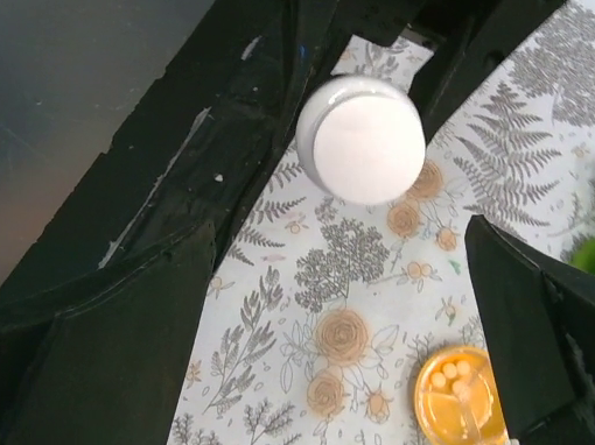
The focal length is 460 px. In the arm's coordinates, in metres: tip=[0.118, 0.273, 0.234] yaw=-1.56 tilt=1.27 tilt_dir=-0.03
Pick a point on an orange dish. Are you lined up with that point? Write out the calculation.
Orange dish: at (456, 401)
Where the gripper would land, going straight down: (302, 307)
Offset right in the image: about 0.114 m
Offset up in the image: about -0.065 m
Image right, in the arm's axes = (cos(yaw), sin(yaw)) = (cos(-1.56), sin(-1.56)) = (0.011, -1.000)
Image up, in the arm's axes = (-sin(yaw), cos(yaw)) = (1.000, 0.011)
Move = offset right * image right + offset up * image up = 0.114 * (0.011, -1.000) + (-0.065) * (1.000, 0.011) = (-0.064, -0.115) m
Goal = tip + move = (0.118, 0.273) + (-0.064, -0.115) = (0.054, 0.158) m
Distance to move = sqrt((-0.064)^2 + (-0.115)^2) = 0.132 m
Lined up (within 0.02 m)? 0.132 >= 0.02, so no
